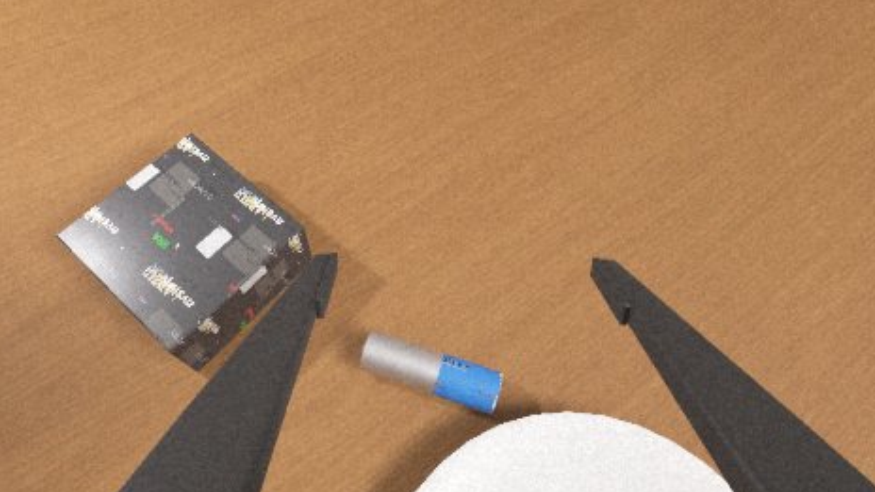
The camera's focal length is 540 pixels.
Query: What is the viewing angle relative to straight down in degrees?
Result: 25
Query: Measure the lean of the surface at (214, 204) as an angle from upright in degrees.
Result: 90
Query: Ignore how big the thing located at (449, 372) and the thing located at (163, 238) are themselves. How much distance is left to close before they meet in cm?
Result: 5.5
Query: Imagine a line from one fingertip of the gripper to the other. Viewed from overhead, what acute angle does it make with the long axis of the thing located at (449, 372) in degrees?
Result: 17
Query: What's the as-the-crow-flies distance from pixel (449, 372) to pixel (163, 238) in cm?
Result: 15.6
